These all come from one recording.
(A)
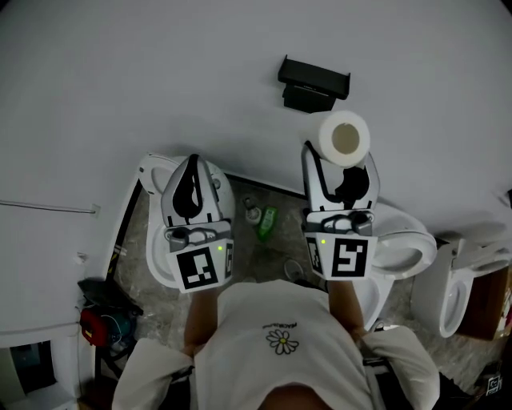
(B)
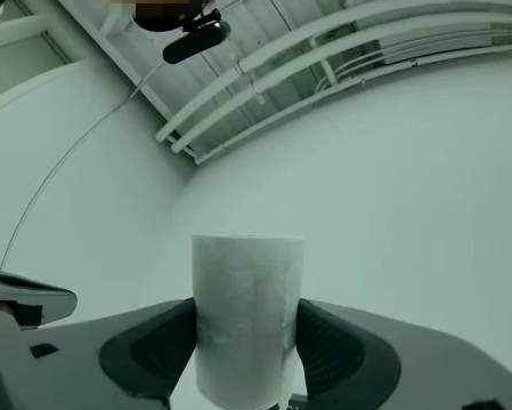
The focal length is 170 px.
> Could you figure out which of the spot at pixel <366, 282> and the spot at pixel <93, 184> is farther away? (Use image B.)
spot at pixel <93, 184>
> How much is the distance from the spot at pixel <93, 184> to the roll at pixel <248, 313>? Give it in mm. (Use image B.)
1299
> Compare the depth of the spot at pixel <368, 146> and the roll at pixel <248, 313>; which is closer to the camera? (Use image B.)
roll at pixel <248, 313>
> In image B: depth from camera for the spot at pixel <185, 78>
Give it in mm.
1307
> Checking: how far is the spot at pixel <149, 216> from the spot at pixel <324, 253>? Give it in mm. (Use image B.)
1226
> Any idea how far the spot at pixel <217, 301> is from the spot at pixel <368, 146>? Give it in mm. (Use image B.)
755
